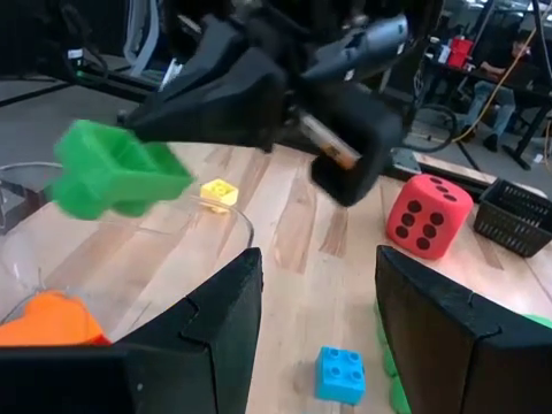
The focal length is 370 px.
<question>which one closer to camera, the spot at pixel <33, 100> or the spot at pixel <142, 159>?</question>
<answer>the spot at pixel <142, 159></answer>
<question>depth of the spot at pixel <294, 283>
No need to be exact.</question>
<answer>377 mm</answer>
<question>distance camera the spot at pixel <224, 342>
No need to be exact.</question>
<answer>68 mm</answer>
<question>Depth estimate for the spot at pixel <196, 365>, please. No need to be exact.</question>
<answer>55 mm</answer>
<question>Of the spot at pixel <9, 239> and the spot at pixel <37, 119>, which lies nearer to the camera?</question>
<answer>the spot at pixel <9, 239></answer>
<question>Calculate the distance from the spot at pixel <142, 159> to the spot at pixel <33, 100>. No need to be exact.</question>
<answer>2976 mm</answer>
